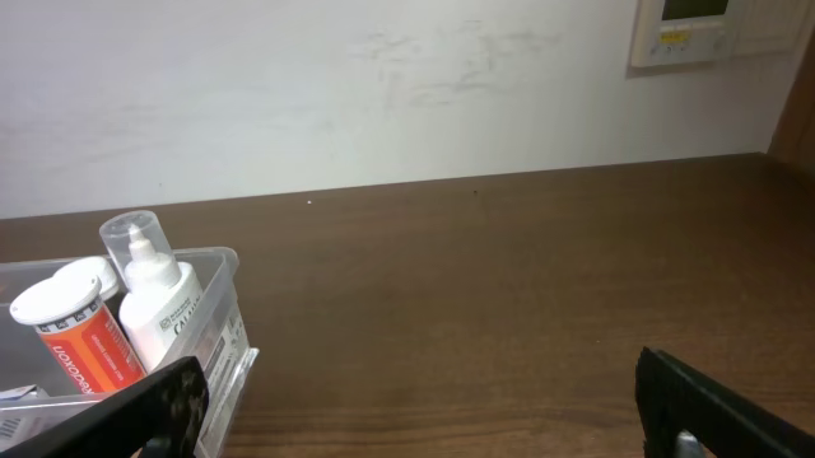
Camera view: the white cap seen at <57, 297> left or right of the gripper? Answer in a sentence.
To grasp the white cap seen at <57, 297>, the jaws have to slide left.

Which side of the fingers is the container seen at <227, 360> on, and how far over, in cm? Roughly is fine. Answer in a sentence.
Relative to the jaws, the side-to-side position of the container seen at <227, 360> is 12 centimeters to the left.

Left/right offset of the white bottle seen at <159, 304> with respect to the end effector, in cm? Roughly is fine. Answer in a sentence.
Seen from the wrist camera, the white bottle seen at <159, 304> is offset from the fingertips by 15 centimeters to the left.

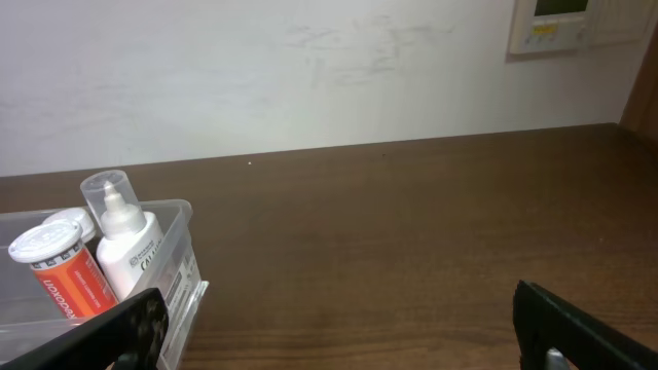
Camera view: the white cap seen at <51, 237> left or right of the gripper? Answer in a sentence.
To grasp the white cap seen at <51, 237>, the jaws have to slide left.

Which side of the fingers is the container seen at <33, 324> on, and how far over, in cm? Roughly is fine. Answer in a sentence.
Relative to the jaws, the side-to-side position of the container seen at <33, 324> is 17 centimeters to the left.

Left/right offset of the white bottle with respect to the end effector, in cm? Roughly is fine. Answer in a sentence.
Seen from the wrist camera, the white bottle is offset from the fingertips by 15 centimeters to the left.

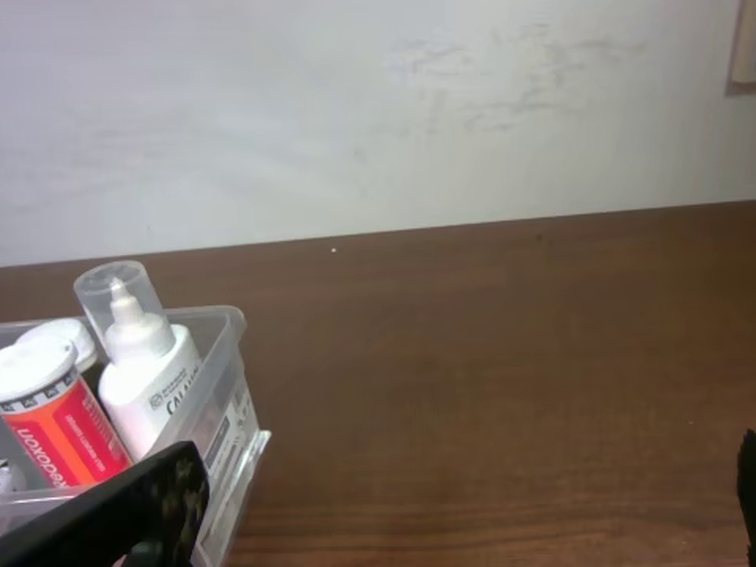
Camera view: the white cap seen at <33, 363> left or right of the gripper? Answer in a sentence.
To grasp the white cap seen at <33, 363>, the jaws have to slide left.

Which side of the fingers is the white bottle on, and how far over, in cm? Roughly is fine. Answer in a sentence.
Relative to the jaws, the side-to-side position of the white bottle is 15 centimeters to the left.

